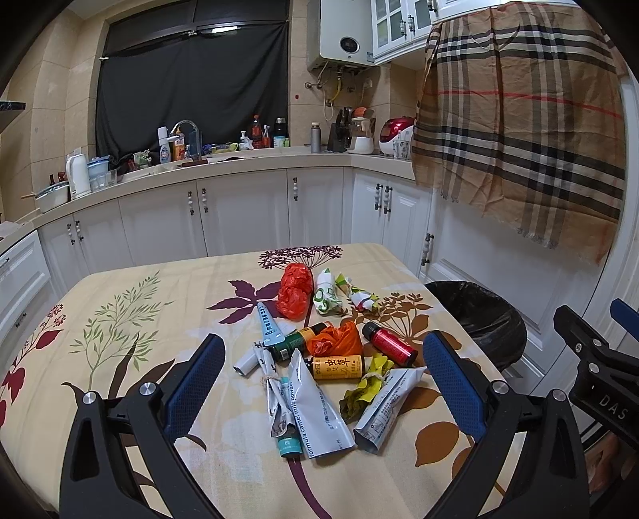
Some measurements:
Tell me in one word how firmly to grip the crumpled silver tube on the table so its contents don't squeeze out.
Gently

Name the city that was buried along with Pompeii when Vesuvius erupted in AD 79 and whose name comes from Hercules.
Herculaneum

What's the distance to the green bottle near <294, 342> from the camera position?
255mm from the camera.

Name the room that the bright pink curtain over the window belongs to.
The curtain is black; it's a kitchen.

Given the red bottle near <389, 343> and pixel <241, 390>, return the one closer to the camera.
It's pixel <241, 390>.

Check whether the distance from the camera to the floral tablecloth near <132, 318> is below 730mm. Answer yes or no.
yes

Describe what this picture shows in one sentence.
A gripper's open jaws face a pile of tubes, small bottles and crumpled wrappers on a table with a plant-patterned cover, in a kitchen with pale cabinets.

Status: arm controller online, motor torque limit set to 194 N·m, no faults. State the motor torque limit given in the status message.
194 N·m

